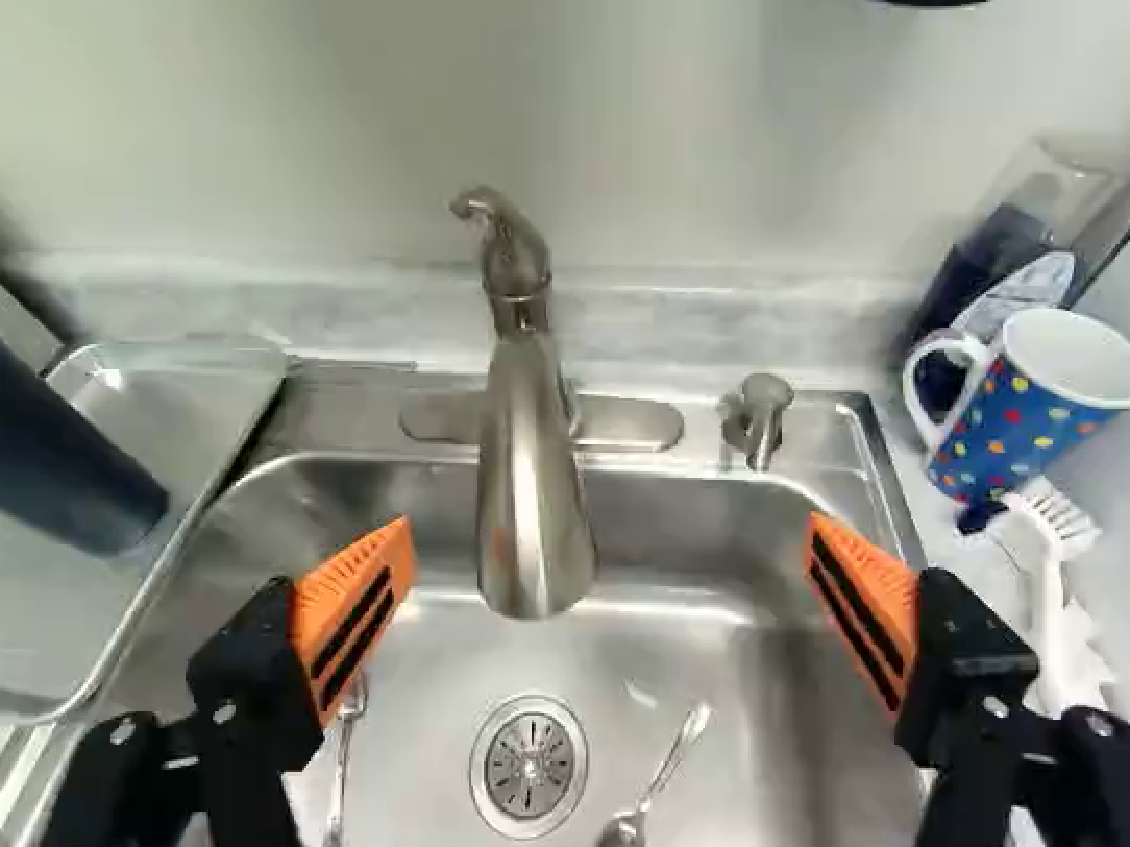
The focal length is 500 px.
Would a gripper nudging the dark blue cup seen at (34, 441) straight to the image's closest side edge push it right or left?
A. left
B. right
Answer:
A
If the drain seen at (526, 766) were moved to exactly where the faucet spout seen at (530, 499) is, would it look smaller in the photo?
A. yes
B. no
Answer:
B
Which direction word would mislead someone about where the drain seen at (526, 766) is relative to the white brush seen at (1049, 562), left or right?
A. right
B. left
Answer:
A
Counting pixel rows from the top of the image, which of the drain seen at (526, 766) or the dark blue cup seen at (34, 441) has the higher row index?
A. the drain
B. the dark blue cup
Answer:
A
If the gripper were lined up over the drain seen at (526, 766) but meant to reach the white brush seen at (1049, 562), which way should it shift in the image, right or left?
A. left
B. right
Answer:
B
